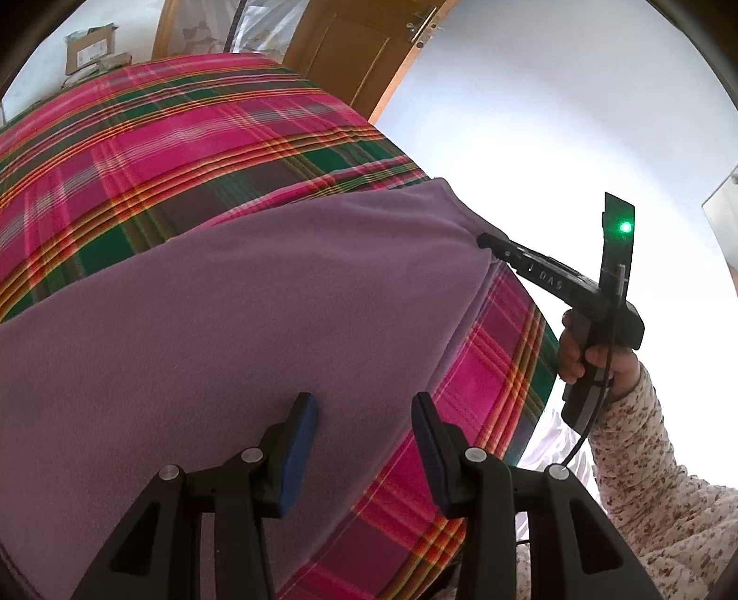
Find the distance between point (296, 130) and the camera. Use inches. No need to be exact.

10

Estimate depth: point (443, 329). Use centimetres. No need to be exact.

18

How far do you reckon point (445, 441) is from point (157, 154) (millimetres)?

268

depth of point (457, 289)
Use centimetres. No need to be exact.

20

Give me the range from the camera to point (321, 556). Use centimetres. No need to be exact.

9

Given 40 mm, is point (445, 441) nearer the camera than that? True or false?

False.

